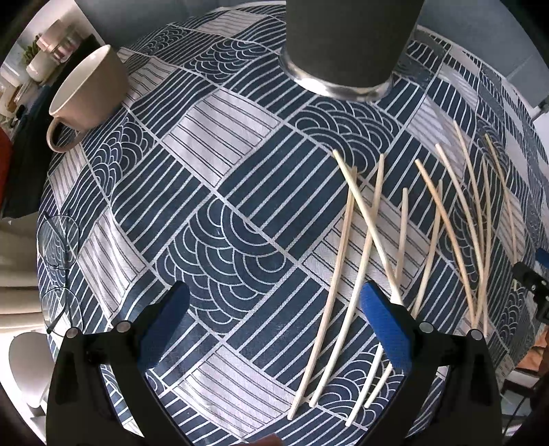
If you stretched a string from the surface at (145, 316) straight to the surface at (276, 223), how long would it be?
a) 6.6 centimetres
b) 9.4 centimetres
b)
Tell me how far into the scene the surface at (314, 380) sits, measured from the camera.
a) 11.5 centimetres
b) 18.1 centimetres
a)
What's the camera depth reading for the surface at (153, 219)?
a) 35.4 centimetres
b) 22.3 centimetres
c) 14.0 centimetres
c)
